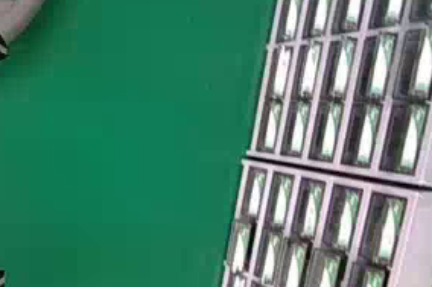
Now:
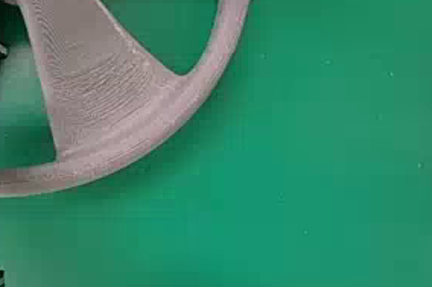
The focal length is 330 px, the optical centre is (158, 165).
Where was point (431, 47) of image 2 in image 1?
[217, 1]
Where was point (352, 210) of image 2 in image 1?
[158, 118]
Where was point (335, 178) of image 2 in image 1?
[146, 94]
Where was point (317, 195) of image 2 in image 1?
[132, 106]
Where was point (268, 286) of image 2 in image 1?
[96, 172]
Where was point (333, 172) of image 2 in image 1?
[145, 89]
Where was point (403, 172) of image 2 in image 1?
[196, 92]
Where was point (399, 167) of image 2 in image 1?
[192, 89]
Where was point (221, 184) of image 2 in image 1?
[55, 94]
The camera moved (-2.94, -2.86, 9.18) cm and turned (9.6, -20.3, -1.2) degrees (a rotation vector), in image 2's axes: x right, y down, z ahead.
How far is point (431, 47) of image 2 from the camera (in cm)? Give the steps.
Same point in image 1: (217, 1)
Lens distortion: too large to triangulate
Estimated depth ≈ 30.4 cm
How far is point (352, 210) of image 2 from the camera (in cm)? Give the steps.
Same point in image 1: (158, 118)
Lens distortion: small
Corrected for the turn = (158, 118) rotated by (-9.6, 20.3, 1.2) degrees = (280, 174)
Parallax in x = 280 - 352 = -72 px
Pixels from centre = 280 - 158 = 122 px
Depth = (focal length · move right - pixels from centre · move ahead) / parallax = (330 · (-2.94) - 122 · 9.18) / (-72) = (-970.2 - 1119.96) / (-72) = -2090.16 / (-72) = 29.0 cm
